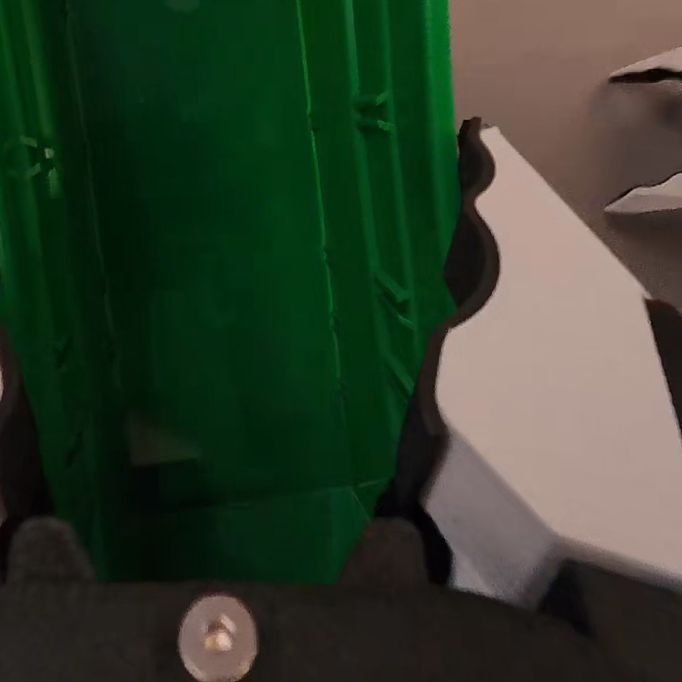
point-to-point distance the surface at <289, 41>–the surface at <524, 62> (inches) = 12.1
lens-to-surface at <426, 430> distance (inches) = 3.0
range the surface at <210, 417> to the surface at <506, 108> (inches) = 13.0
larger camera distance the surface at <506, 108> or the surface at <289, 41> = surface at <506, 108>
